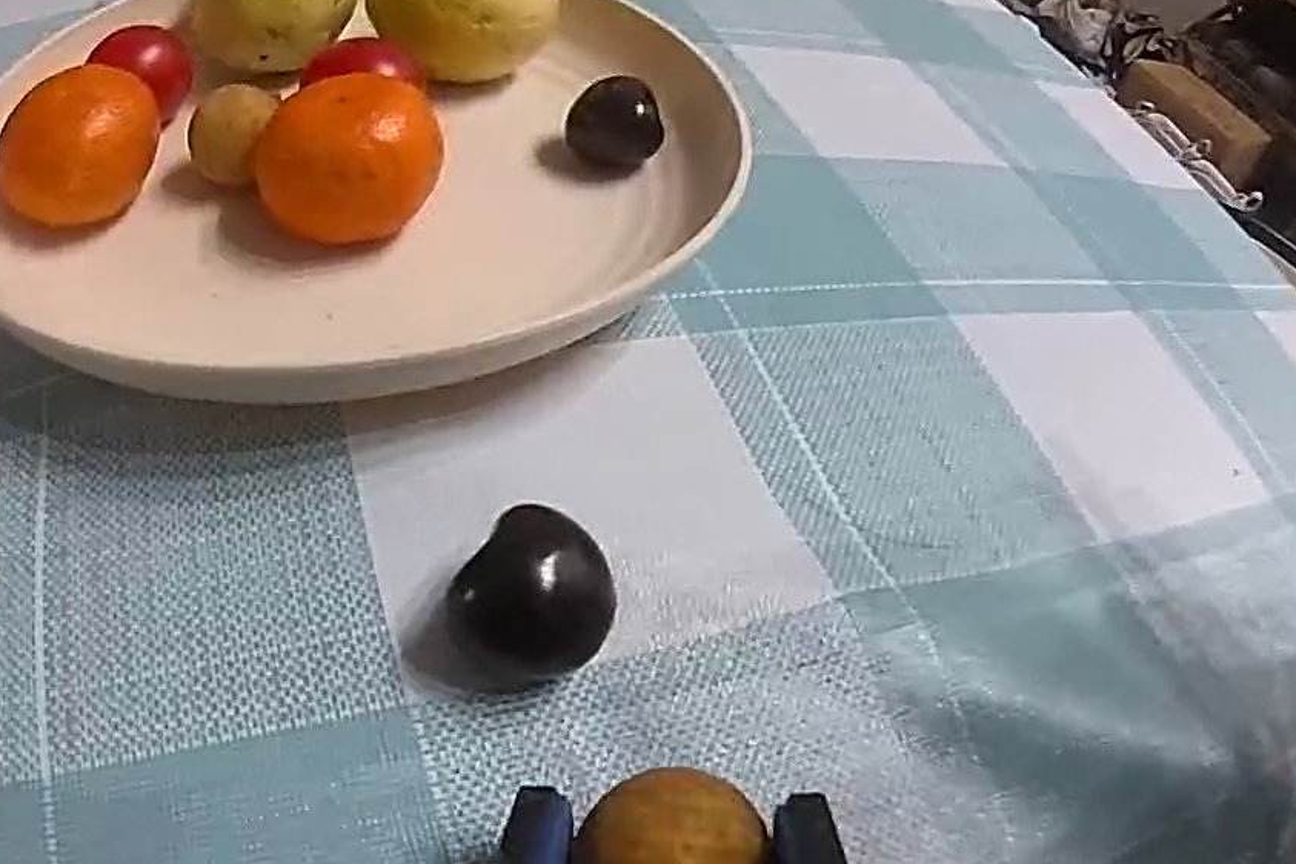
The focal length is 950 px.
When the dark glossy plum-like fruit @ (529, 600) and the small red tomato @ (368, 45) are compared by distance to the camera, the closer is the dark glossy plum-like fruit.
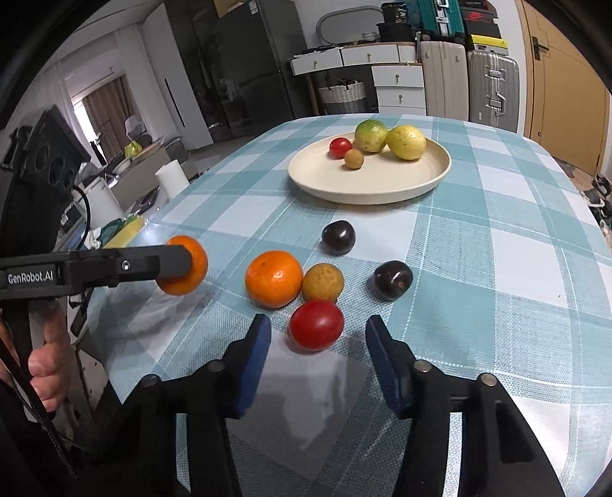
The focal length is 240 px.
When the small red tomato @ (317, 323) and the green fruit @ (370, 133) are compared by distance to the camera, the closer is the small red tomato.
